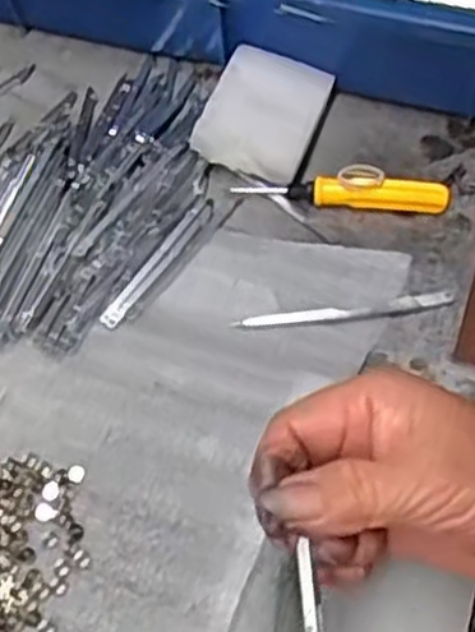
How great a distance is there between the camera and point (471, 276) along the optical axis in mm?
452

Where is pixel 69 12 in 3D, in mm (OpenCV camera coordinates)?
(-103, -187, 536)

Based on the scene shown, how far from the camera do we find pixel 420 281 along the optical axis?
45.1 centimetres

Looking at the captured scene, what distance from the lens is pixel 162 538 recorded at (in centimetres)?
38.5

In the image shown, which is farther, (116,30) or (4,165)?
(116,30)

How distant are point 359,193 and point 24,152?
0.182 metres

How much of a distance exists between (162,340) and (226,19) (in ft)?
0.628

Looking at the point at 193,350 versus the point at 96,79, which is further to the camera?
the point at 96,79

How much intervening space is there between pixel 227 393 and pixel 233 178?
0.448ft

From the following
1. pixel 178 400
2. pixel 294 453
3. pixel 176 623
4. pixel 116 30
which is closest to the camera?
pixel 294 453

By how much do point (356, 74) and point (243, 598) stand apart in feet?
0.950

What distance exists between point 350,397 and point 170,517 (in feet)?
0.389

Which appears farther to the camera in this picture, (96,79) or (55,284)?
(96,79)

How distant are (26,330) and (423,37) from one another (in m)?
0.247

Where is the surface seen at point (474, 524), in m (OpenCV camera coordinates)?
(0.074, 0.065, 0.293)

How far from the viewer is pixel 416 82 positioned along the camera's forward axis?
0.488 metres

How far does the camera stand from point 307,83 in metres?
0.511

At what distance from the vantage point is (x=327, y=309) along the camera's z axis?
441 mm

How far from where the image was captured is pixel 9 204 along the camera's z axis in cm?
45.6

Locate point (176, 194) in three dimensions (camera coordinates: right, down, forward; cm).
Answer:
(-3.3, -6.6, 48.0)

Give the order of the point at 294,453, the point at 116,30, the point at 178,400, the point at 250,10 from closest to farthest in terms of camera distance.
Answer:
1. the point at 294,453
2. the point at 178,400
3. the point at 250,10
4. the point at 116,30

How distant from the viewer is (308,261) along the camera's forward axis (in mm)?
460

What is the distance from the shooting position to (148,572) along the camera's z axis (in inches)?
14.86
